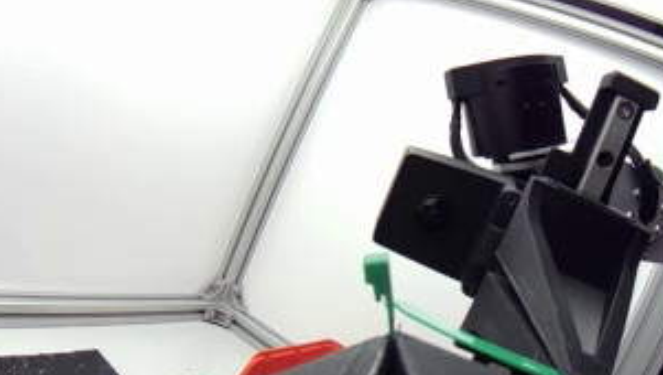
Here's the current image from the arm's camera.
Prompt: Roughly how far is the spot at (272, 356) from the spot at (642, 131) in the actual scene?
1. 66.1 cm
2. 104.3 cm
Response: 1

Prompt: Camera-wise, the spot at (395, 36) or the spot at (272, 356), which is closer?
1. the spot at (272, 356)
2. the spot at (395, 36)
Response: 1

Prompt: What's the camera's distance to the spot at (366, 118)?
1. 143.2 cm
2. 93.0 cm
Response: 2

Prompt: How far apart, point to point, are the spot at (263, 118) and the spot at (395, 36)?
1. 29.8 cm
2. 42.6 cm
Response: 1

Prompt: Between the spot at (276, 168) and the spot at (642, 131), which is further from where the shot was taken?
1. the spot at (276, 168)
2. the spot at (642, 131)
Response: 1

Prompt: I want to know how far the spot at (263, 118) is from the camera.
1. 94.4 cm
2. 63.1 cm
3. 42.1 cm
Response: 1

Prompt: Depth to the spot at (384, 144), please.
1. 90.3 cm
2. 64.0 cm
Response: 1

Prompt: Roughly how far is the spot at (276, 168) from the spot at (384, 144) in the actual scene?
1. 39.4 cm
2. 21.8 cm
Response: 2

